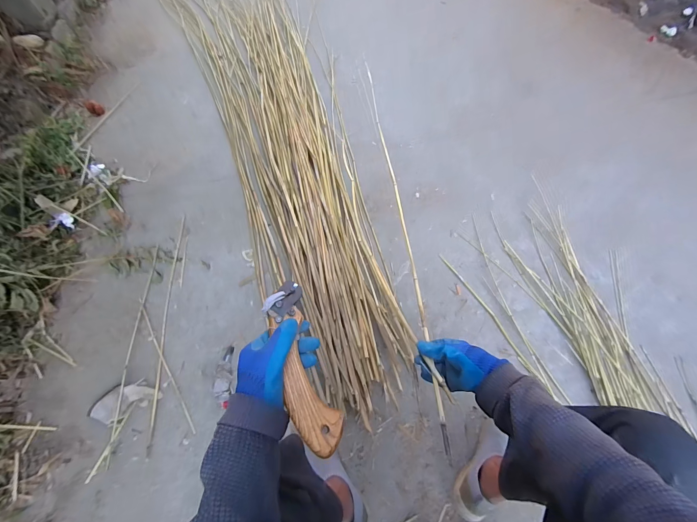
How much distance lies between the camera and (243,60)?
5.278ft

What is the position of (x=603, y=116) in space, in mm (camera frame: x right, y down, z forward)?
(1176, -670, 1439)

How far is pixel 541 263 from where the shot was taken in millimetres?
1030

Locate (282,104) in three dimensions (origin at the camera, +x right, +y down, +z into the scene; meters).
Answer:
(-0.291, -0.693, 1.382)

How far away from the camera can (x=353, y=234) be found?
1.074 metres

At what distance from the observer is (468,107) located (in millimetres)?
1518

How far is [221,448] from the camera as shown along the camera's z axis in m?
0.316

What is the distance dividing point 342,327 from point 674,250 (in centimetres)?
110.7

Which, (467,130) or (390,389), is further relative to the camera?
(467,130)

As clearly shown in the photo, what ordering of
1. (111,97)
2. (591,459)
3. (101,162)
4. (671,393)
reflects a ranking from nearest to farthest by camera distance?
(591,459) < (671,393) < (101,162) < (111,97)

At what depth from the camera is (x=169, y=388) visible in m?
0.858

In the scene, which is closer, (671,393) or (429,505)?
(429,505)

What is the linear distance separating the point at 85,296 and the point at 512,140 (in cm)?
175.1

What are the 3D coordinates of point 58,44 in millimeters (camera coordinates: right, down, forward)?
(-1458, -1087, 1574)

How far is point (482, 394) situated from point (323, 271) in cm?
59.2

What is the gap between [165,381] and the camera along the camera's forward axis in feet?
2.833

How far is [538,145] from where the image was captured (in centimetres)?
134.6

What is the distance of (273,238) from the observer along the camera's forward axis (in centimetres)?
108.4

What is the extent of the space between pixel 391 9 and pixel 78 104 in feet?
5.742

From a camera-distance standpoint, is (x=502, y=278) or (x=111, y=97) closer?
(x=502, y=278)

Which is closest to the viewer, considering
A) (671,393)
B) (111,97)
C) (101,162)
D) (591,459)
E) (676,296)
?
(591,459)

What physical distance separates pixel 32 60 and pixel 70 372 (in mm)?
1479

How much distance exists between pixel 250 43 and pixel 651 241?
6.527 feet
